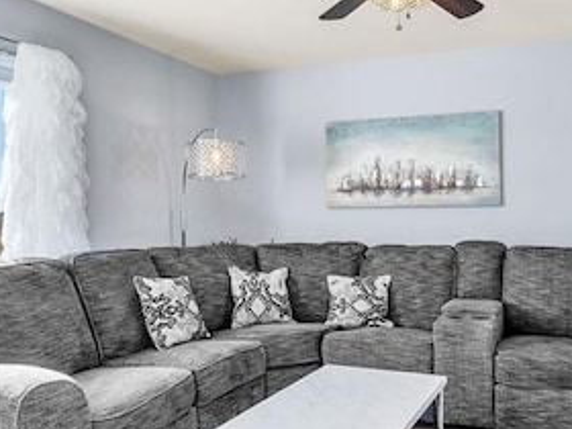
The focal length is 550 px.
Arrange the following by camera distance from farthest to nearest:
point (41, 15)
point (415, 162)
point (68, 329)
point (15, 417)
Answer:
point (415, 162) > point (41, 15) > point (68, 329) > point (15, 417)

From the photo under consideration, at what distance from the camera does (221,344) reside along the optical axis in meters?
3.10

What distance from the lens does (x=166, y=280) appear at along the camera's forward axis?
3386 mm

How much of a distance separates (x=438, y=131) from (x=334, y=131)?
2.80 ft

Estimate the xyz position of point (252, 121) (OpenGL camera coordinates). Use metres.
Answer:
(-0.25, 0.79, -4.82)

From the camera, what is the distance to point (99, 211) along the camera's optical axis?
148 inches

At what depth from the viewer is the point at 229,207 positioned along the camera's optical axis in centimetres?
488

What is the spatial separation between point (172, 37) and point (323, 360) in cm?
238

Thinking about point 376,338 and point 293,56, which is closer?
point 376,338

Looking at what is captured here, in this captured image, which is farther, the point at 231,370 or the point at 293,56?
the point at 293,56

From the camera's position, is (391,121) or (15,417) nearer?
(15,417)

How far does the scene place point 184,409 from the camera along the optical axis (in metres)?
2.57

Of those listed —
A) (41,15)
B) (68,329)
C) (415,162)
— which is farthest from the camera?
(415,162)

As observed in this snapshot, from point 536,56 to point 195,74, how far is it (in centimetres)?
268

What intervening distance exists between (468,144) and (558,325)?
4.83 ft

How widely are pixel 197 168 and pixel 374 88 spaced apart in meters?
1.53

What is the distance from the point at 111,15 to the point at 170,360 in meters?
2.09

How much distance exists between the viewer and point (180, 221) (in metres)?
4.49

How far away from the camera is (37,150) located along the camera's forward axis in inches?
128

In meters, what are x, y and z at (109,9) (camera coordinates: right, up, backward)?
(-0.99, 1.19, -3.42)

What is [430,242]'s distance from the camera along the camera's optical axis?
414 centimetres

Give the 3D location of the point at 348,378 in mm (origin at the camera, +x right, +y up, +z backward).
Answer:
(294, -736, -2437)

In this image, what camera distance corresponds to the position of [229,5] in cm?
323
